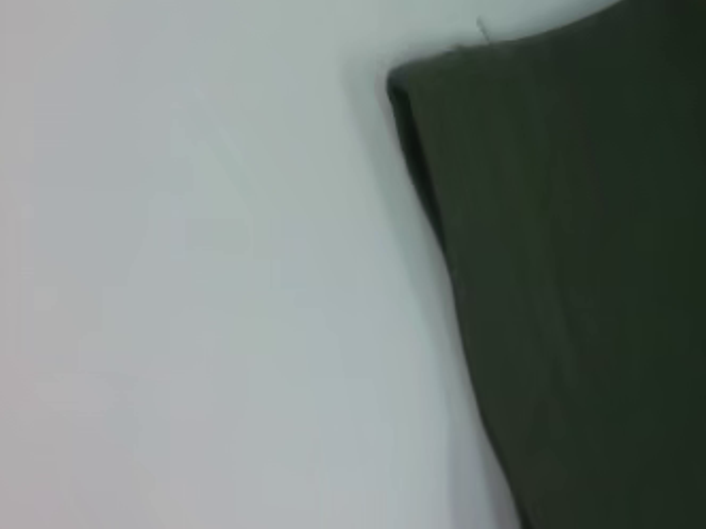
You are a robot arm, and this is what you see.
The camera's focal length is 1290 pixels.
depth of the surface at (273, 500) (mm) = 188
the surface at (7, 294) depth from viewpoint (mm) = 185
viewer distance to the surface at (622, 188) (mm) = 223
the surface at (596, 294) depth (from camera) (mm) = 216
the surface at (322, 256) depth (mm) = 201
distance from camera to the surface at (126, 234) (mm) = 193
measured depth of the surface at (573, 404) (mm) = 208
